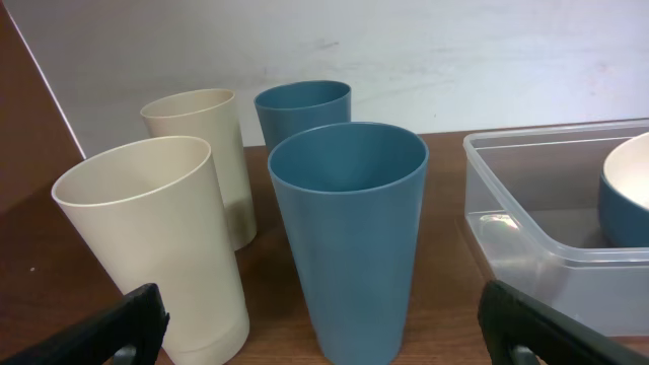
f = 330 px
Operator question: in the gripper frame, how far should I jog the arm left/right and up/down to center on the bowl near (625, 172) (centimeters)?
28 centimeters right, 5 centimeters down
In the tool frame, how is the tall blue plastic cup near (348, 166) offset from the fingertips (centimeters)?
2 centimeters right, 2 centimeters down, 15 centimeters forward
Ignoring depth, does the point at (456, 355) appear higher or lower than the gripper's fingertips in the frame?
lower
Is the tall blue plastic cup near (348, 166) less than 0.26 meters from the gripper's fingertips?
yes
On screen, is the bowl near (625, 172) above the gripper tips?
yes
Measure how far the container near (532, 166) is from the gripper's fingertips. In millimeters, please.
347 millimeters
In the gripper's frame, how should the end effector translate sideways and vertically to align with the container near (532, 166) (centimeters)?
22 centimeters right, 7 centimeters down
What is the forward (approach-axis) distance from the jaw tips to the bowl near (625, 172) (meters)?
0.21 meters
